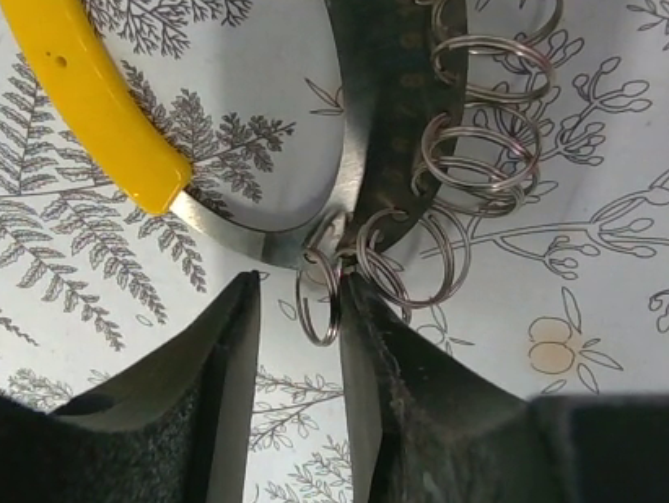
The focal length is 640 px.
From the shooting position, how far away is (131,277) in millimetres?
169

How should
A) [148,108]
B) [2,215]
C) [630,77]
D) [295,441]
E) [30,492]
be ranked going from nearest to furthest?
[30,492] → [630,77] → [148,108] → [2,215] → [295,441]

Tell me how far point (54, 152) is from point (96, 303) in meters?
0.05

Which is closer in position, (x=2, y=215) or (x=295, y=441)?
(x=2, y=215)

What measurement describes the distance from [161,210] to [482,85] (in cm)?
7.9

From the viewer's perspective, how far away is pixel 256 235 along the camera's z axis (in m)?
0.15

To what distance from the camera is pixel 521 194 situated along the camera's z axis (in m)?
0.14

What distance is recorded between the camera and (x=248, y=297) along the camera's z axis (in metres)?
0.14

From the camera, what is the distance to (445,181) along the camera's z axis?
13.2cm

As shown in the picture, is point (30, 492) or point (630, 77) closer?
point (30, 492)

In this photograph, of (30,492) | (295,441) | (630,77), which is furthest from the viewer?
(295,441)

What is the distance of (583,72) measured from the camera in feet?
0.40

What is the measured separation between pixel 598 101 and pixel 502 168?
0.02 m

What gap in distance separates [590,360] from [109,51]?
0.435 ft

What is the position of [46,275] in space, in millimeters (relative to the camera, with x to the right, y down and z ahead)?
(-80, 7, 175)

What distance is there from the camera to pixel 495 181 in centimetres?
13.6

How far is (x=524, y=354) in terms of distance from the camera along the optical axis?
6.27 inches

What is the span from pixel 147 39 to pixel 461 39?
6.6cm

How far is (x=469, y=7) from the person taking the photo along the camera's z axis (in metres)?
0.12

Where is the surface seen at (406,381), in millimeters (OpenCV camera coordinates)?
(9, 17, 87)

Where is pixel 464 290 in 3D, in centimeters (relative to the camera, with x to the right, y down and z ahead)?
(3.0, 0.9, 15.3)

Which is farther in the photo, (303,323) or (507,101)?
(303,323)
